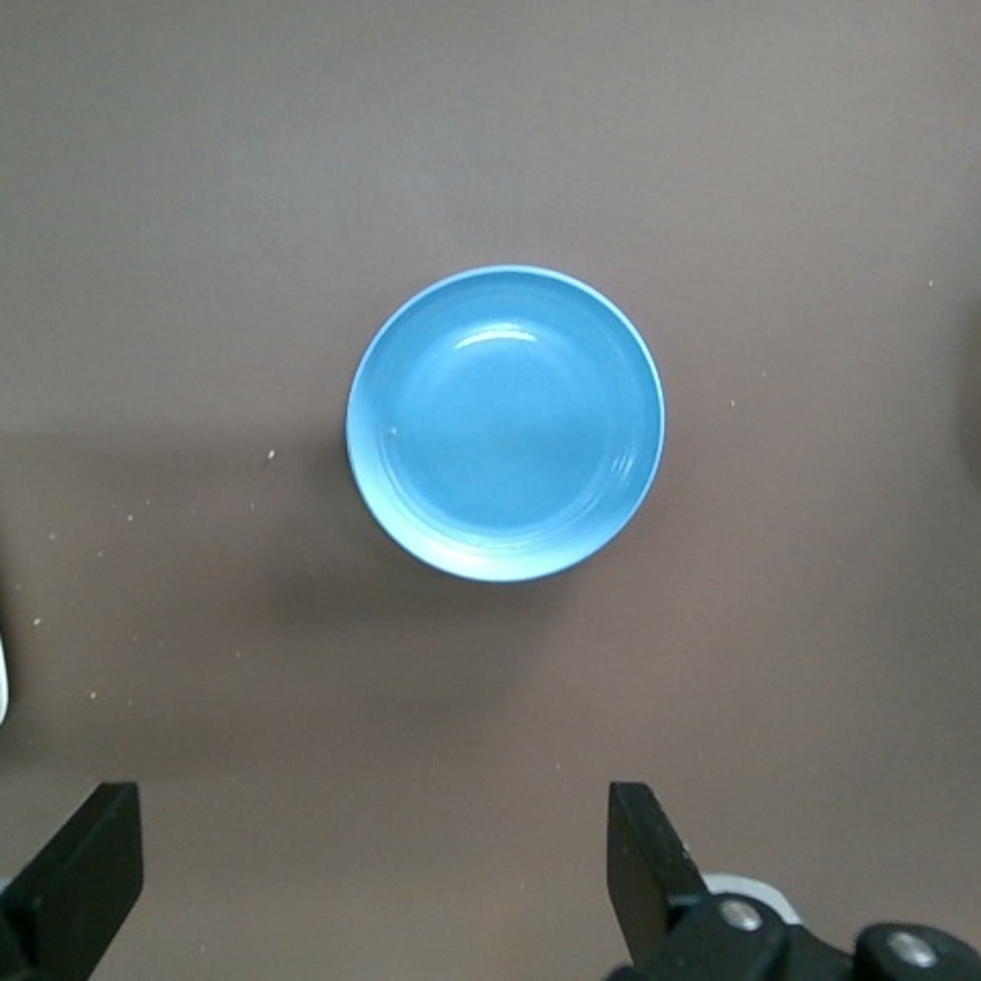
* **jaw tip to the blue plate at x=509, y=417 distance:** 37.0 cm
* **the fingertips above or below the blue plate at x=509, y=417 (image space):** below
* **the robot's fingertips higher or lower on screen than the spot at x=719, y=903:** higher
